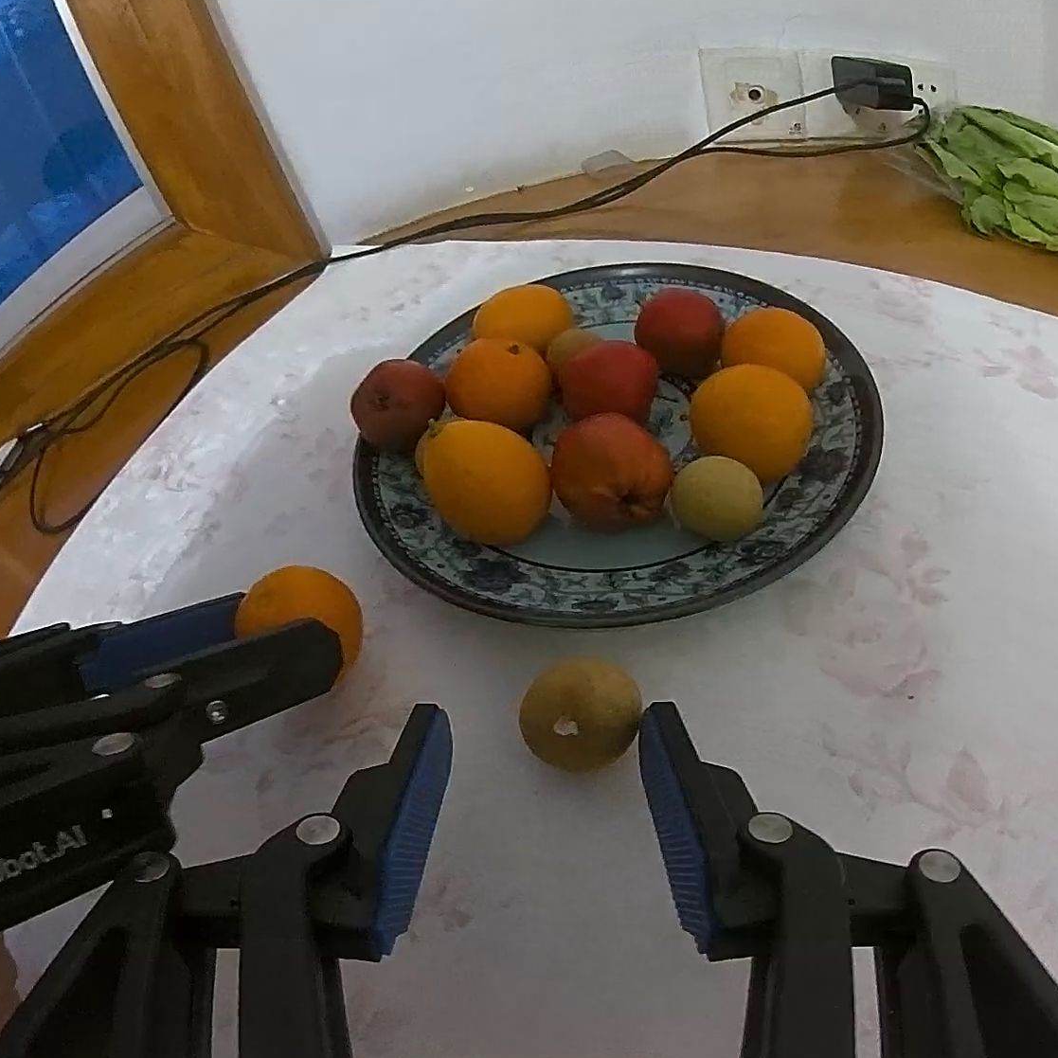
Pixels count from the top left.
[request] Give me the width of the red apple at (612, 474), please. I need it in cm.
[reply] about 3.2 centimeters
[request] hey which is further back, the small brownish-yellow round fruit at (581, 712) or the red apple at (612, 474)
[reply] the red apple
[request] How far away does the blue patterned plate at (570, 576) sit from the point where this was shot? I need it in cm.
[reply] about 16.0 centimeters
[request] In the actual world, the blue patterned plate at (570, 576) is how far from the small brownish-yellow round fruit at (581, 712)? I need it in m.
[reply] about 0.049 meters
